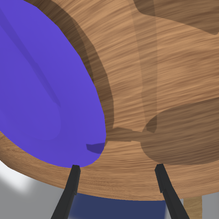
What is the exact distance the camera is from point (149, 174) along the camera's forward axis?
176mm

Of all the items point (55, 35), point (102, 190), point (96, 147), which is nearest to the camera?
point (55, 35)

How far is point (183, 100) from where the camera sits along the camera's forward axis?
0.090m

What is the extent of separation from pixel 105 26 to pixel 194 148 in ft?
0.483

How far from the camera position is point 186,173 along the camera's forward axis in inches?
6.14

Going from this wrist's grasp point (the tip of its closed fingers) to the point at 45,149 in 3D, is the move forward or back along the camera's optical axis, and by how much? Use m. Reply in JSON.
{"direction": "forward", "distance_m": 0.075}

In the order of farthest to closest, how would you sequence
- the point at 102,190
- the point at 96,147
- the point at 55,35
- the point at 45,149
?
the point at 102,190 → the point at 45,149 → the point at 96,147 → the point at 55,35

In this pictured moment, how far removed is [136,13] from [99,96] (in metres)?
0.071

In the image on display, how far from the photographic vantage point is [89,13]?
67mm

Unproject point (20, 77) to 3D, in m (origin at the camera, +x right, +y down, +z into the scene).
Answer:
(-0.094, -0.034, 0.110)

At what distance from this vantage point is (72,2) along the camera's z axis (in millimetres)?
63

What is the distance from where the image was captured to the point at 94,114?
0.098 meters

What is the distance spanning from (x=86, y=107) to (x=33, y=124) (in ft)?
0.366

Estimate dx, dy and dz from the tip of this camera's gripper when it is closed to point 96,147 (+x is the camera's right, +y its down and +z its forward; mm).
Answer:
(-22, -19, 12)

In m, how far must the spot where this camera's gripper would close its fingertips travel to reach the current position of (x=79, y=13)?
0.133

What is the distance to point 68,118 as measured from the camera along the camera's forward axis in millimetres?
123

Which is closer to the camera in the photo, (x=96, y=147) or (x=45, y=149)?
(x=96, y=147)

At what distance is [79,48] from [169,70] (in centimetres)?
6.6

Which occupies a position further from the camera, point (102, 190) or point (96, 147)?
point (102, 190)

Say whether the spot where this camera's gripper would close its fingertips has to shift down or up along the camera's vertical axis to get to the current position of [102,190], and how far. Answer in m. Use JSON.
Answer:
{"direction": "down", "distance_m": 0.155}

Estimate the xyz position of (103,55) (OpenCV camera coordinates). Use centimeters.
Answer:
(-0.4, -3.8, 8.4)

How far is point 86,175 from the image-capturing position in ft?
0.784

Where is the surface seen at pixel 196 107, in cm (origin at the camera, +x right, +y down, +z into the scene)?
(7.2, -0.1, 9.0)

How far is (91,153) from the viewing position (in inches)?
5.47

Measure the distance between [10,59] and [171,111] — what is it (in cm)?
16.4

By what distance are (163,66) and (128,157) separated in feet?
0.390
